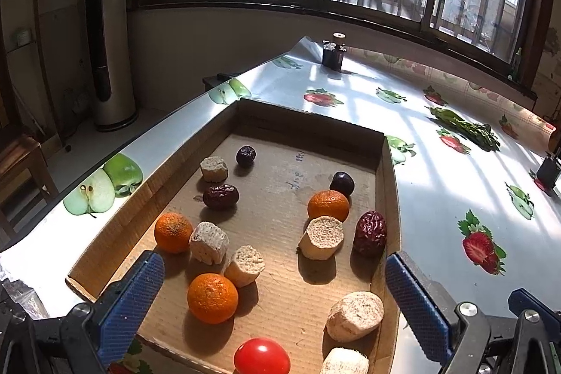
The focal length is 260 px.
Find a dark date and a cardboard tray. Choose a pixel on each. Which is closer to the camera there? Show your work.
Dark date: at (224, 196), depth ≈ 22.4 cm
Cardboard tray: at (301, 148), depth ≈ 32.5 cm
Compare the depths: 22.4 < 32.5
Closer to the camera: dark date
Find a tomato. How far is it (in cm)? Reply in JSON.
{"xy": [260, 359], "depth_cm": 11.7}
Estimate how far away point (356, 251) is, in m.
0.212
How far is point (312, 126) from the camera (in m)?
0.332
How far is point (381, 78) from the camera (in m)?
0.649
